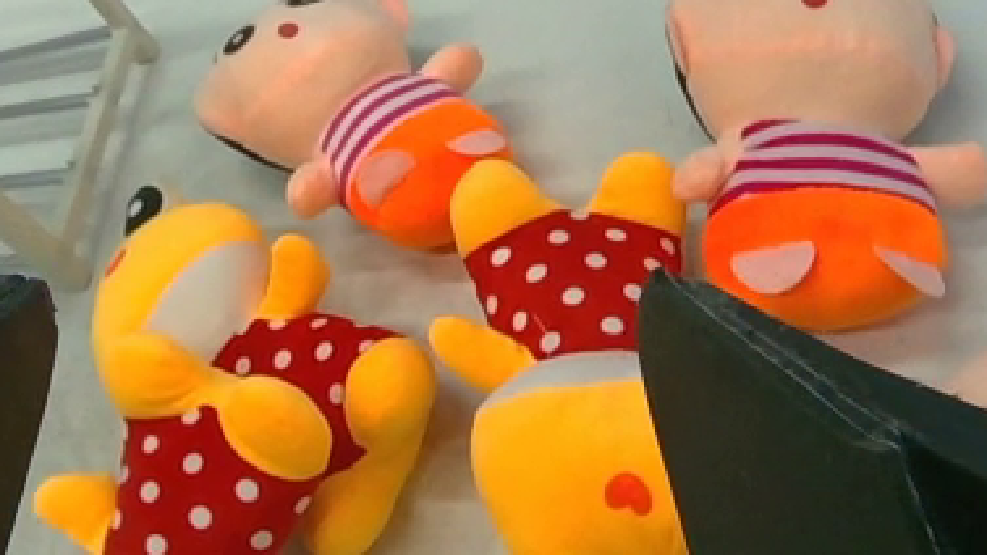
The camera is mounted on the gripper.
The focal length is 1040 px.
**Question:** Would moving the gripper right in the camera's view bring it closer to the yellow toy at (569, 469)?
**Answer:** yes

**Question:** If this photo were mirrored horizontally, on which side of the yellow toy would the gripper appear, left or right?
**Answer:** right

